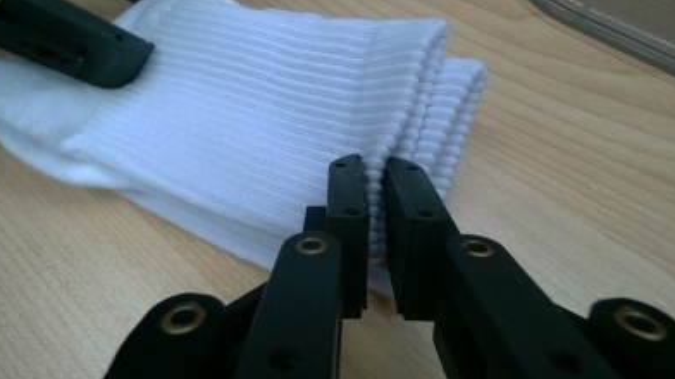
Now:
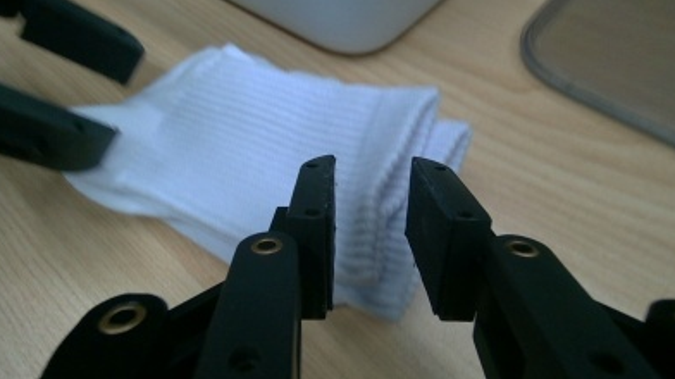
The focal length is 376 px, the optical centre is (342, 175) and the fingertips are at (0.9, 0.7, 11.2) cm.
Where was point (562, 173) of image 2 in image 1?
[558, 104]
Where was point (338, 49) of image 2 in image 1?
out of view
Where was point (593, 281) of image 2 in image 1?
[585, 218]
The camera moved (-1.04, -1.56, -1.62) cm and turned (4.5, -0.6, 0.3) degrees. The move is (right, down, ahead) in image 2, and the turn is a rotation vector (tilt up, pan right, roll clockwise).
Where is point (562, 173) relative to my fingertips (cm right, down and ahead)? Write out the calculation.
Same point in image 1: (558, 104)
Lens distortion: small
Corrected for the turn = (558, 104) rotated by (-4.5, 0.6, -0.3) degrees = (560, 133)
Parallax in y = 133 - 173 = -40 px
Pixels from centre = 133 - 175 = -42 px
Depth = (focal length × move down - pixels from centre × move ahead) / parallax = (376 × (-1.56) - (-42) × (-1.62)) / (-40) = (-586.56 - 68.04) / (-40) = -654.6 / (-40) = 16.4 cm
Right of the camera = (x - centre x) × depth / focal length = (562 - 342) × 16.4 / 376 = 9.6 cm
Down from the camera = (y - centre y) × depth / focal length = (173 - 175) × 16.4 / 376 = -0.1 cm
From the fingertips = (right, down, depth) - fingertips = (9.6, -0.1, 16.4) - (0.9, 0.7, 11.2) = (8.7, -0.8, 5.2) cm
If I closed now, would that point be between the fingertips? no
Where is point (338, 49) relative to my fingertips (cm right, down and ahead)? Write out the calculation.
Same point in image 1: out of view, so can't triangulate
Estimated depth ≈ 19.5 cm
Right of the camera = (x - centre x) × depth / focal length = (338 - 342) × 19.5 / 376 = -0.2 cm
Down from the camera = (y - centre y) × depth / focal length = (49 - 175) × 19.5 / 376 = -6.5 cm
From the fingertips = (right, down, depth) - fingertips = (-0.2, -6.5, 19.5) - (0.9, 0.7, 11.2) = (-1.1, -7.2, 8.3) cm
If I closed now, would that point be between the fingertips? no
